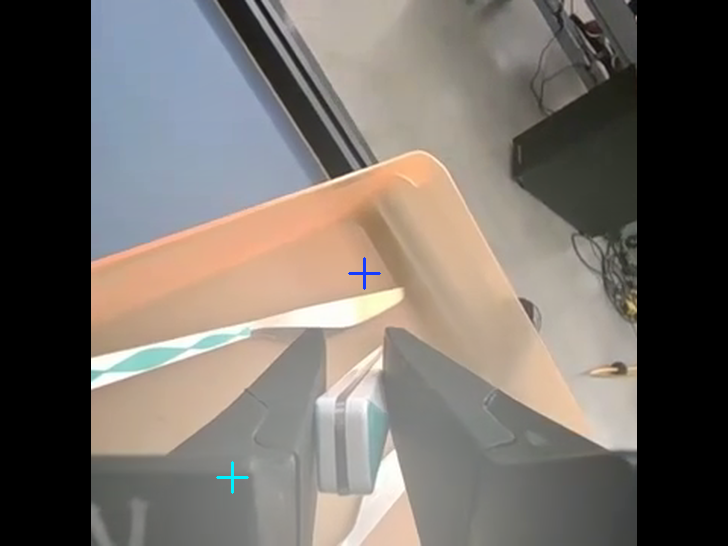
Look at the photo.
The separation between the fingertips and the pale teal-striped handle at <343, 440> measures 0.03 m.
